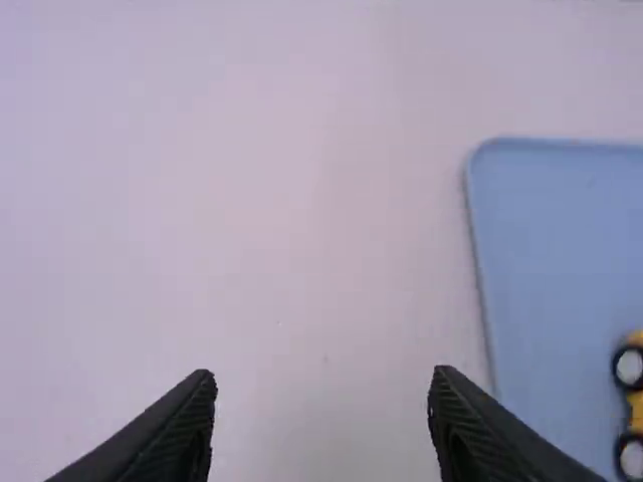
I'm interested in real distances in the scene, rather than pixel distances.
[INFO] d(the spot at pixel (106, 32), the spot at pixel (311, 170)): 22.0 centimeters
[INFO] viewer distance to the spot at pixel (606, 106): 32.1 centimeters
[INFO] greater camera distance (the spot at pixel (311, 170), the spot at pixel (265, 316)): The spot at pixel (311, 170)
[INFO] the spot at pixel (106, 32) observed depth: 33.0 centimeters
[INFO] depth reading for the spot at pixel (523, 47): 34.6 centimeters
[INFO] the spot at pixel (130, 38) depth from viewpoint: 32.8 centimeters
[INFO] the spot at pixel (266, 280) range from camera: 24.9 centimeters
